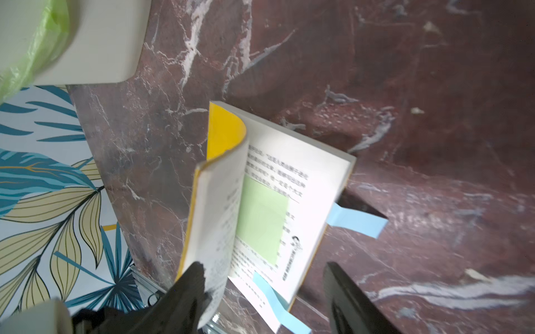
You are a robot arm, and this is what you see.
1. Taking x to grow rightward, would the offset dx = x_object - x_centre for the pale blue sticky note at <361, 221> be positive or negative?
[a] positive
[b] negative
[a] positive
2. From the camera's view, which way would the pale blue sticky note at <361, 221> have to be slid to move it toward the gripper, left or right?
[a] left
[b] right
[a] left
